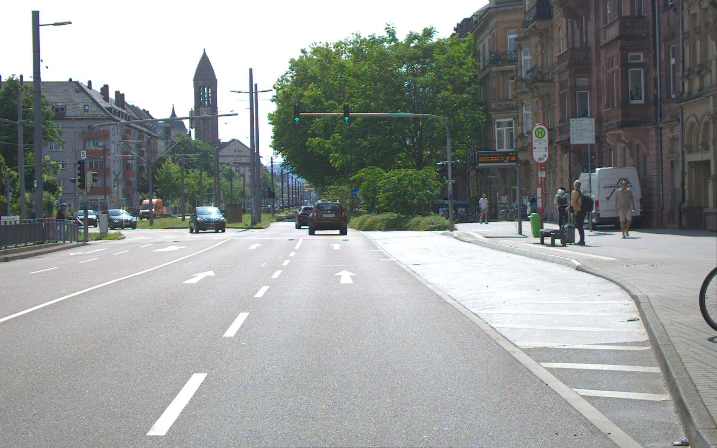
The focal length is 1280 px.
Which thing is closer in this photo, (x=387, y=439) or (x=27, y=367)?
(x=387, y=439)

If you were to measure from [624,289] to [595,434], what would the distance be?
11.7 meters

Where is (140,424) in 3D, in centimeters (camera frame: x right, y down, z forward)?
(-145, 138, 865)

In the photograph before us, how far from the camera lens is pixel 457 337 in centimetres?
1435

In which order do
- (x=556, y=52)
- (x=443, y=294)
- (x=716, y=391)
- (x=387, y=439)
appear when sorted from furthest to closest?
(x=556, y=52)
(x=443, y=294)
(x=716, y=391)
(x=387, y=439)

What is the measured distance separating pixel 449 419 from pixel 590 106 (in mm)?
56189

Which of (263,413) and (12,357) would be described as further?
(12,357)

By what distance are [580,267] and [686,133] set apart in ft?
83.7

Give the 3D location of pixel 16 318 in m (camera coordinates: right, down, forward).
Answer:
(-4.36, 1.27, 16.44)

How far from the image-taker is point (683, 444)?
26.7 feet

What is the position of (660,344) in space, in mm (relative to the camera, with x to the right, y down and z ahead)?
(3041, 1242, 12773)

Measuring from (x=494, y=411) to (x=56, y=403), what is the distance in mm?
3264

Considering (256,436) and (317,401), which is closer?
(256,436)

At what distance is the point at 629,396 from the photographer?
9932 millimetres

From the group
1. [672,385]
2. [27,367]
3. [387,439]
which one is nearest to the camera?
[387,439]

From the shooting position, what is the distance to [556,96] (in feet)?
255

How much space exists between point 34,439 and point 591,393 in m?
4.39

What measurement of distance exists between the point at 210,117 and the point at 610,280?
125 feet

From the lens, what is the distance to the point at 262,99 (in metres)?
79.8

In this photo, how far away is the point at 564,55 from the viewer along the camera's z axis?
75752 mm

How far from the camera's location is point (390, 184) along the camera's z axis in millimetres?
76882

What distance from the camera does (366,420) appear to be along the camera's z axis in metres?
8.92

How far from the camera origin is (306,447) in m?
7.91
